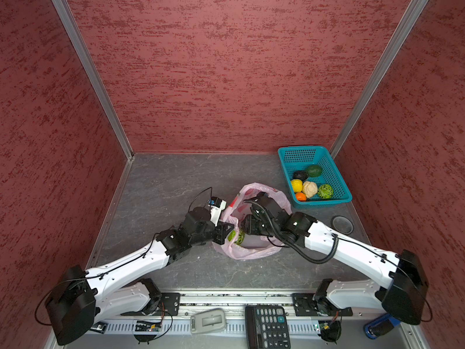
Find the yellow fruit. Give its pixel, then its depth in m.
(297, 185), 1.028 m
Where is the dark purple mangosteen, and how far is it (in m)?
(299, 174), 1.083 m
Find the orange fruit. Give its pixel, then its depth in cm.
(300, 196), 99.2 cm
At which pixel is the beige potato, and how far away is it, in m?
(310, 188), 1.017 m
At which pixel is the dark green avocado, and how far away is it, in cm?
(314, 170), 109.5 cm
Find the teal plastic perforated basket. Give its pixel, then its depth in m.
(313, 176), 1.114 m
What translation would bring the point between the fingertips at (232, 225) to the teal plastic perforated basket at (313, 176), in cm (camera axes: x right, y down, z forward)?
44.0, -17.6, 34.2
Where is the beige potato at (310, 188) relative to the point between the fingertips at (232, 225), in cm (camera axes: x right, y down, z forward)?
38.5, -11.8, 24.5
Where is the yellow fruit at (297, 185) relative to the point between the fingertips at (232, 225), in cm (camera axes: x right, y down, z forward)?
32.9, -13.4, 25.6
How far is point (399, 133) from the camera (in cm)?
81.1
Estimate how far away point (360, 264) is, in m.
0.470
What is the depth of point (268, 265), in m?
0.844
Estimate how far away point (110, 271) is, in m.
0.457
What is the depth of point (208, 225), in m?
0.605
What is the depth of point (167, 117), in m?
1.075
